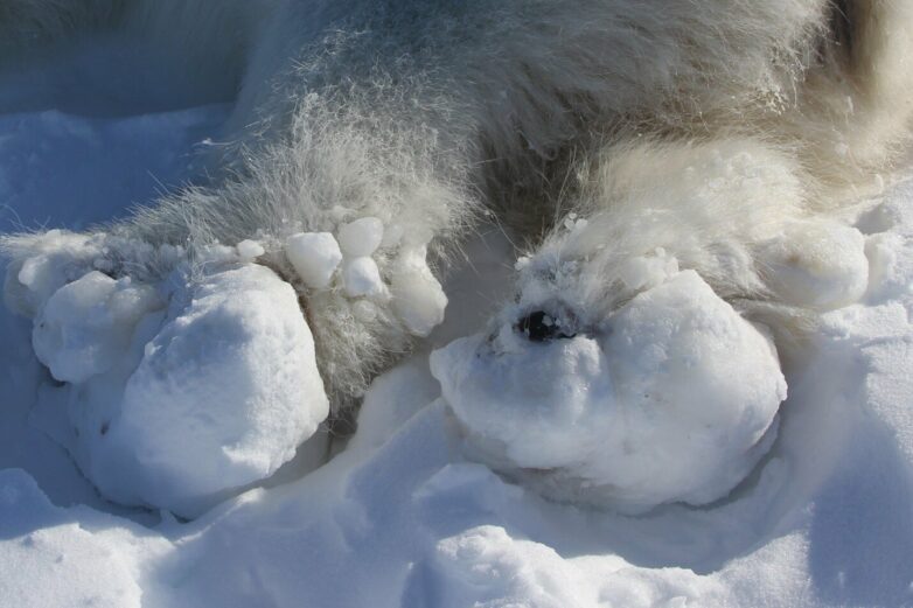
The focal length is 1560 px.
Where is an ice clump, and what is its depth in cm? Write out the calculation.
Pixel: (624, 400)
Edges: (452, 407), (785, 390)
Size in pixels = sqrt((785 - 452)^2 + (407 - 390)^2) = 333 px
Physical size: about 9.5 cm
Depth = focal length * physical size / size in pixels = 1560 * 9.5 / 333 = 44.5 cm
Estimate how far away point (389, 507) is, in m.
0.44
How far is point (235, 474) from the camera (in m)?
0.44
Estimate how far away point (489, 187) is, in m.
0.52
